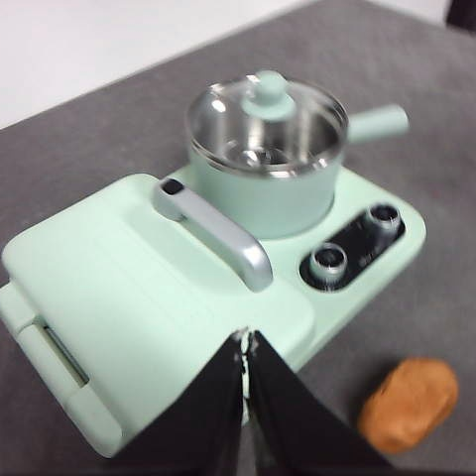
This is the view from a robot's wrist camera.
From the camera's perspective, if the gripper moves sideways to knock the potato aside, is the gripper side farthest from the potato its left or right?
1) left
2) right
1)
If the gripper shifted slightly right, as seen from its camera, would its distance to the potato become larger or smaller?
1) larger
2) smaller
2)
